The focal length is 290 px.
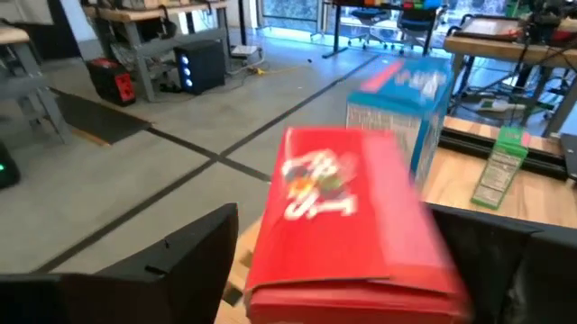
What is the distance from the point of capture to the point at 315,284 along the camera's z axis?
0.211 feet

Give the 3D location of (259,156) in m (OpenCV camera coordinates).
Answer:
(-0.234, -0.063, 2.129)

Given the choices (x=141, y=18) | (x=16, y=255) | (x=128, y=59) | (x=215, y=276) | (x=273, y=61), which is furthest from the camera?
(x=273, y=61)

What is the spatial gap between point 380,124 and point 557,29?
200.1cm

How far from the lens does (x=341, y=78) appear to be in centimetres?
364.6

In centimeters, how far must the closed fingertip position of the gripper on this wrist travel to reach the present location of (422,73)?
10.6

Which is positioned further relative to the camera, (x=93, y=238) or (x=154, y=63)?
(x=154, y=63)

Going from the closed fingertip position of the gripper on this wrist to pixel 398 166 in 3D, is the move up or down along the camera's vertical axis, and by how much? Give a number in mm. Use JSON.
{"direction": "up", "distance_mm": 18}

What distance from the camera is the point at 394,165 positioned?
9.2cm

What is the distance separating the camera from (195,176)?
6.188 feet

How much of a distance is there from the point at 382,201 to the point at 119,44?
3.061 meters

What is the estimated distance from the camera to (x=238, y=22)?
4.256 meters

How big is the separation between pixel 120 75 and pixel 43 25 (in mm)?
867

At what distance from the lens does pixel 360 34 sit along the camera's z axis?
463.2 cm

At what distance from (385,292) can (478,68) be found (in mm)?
3961

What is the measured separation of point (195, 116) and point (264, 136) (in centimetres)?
74.2

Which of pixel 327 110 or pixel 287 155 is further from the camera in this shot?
pixel 327 110

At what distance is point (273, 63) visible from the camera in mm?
4099

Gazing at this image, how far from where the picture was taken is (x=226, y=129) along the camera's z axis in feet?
8.093

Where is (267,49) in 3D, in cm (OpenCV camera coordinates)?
(-39.1, -187.7, 471.9)

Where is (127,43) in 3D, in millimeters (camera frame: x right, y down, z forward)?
(-1430, -1059, 2527)

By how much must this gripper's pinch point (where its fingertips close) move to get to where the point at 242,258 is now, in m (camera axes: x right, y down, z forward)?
(-0.079, 0.112, 0.299)

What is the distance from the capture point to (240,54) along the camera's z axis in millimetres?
3839

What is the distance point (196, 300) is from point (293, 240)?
29 mm

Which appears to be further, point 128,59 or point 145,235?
point 128,59

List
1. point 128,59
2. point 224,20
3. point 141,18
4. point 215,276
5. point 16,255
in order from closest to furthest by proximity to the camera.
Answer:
point 215,276, point 16,255, point 141,18, point 128,59, point 224,20

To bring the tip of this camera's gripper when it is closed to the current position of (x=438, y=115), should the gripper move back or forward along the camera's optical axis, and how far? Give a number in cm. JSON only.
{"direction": "forward", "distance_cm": 4.6}
